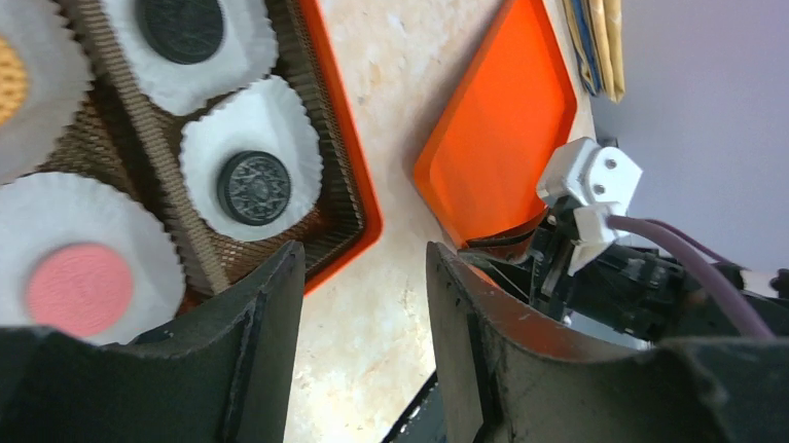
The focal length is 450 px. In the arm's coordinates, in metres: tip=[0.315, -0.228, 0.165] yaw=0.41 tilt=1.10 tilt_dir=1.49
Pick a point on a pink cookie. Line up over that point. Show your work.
Pink cookie: pixel (79, 288)
Spot straight below the gripper: (195, 236)
Error right in the image ≈ -0.057 m
Error up in the image ≈ -0.023 m
Image right, in the arm's axes = (cos(yaw), sin(yaw)) = (cos(0.41), sin(0.41)) = (0.917, 0.399)
Image up, in the arm's axes = (-sin(yaw), cos(yaw)) = (-0.399, 0.917)
Move = error right × image right + error up × image up = -0.057 × (0.917, 0.399) + (-0.023) × (-0.399, 0.917) = (-0.043, -0.044) m
New position = tip + move = (0.315, -0.228) + (-0.043, -0.044) = (0.272, -0.272) m
Distance to move = √((-0.043)² + (-0.044)²) = 0.062 m
Lined up before moving (within 0.02 m)? 0.062 ≥ 0.02, so no
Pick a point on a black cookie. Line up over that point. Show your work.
Black cookie: pixel (179, 15)
Spot straight below the gripper: (195, 236)
Error right in the image ≈ -0.018 m
Error up in the image ≈ 0.118 m
Image right, in the arm's axes = (cos(yaw), sin(yaw)) = (cos(0.41), sin(0.41)) = (0.917, 0.399)
Image up, in the arm's axes = (-sin(yaw), cos(yaw)) = (-0.399, 0.917)
Move = error right × image right + error up × image up = -0.018 × (0.917, 0.399) + 0.118 × (-0.399, 0.917) = (-0.064, 0.101) m
New position = tip + move = (0.315, -0.228) + (-0.064, 0.101) = (0.251, -0.127) m
Distance to move = √((-0.064)² + 0.101²) = 0.120 m
Lined up before moving (within 0.02 m)? 0.120 ≥ 0.02, so no
